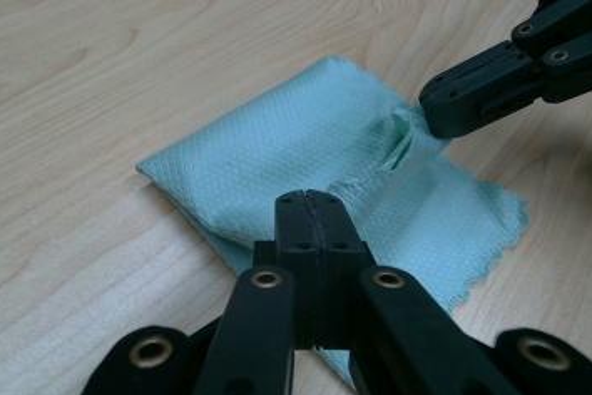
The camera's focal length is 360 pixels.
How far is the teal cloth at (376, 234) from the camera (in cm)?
15.8
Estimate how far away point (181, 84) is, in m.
0.199
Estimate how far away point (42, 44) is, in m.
0.200
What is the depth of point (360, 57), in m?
0.239
